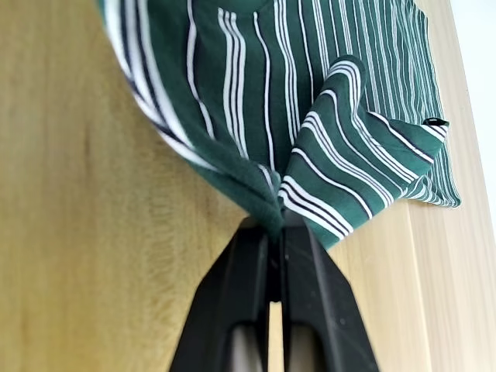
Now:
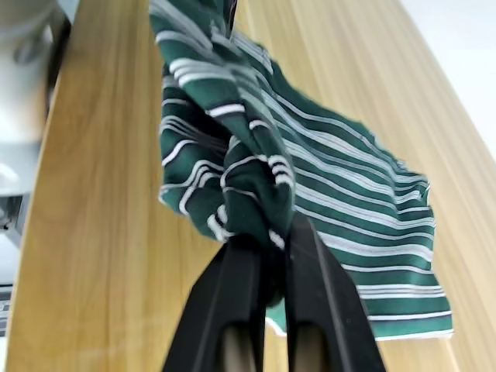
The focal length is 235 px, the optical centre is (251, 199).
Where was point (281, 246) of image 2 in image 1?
on the gripper
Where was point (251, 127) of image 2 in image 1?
moved
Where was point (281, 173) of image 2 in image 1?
moved
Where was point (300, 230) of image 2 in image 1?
on the gripper
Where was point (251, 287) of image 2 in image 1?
on the gripper
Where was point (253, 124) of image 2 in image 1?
moved
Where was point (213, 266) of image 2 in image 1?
on the gripper
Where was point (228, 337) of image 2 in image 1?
on the gripper
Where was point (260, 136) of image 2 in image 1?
moved
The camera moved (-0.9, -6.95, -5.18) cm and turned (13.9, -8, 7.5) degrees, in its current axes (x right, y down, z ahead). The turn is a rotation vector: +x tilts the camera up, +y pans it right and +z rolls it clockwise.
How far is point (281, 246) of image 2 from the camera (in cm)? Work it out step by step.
In image 1: it moves with the camera, so can't triangulate
Depth ~ 7.0 cm
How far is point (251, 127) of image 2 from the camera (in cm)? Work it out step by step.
In image 1: it moved, so can't triangulate
Depth ~ 8.4 cm
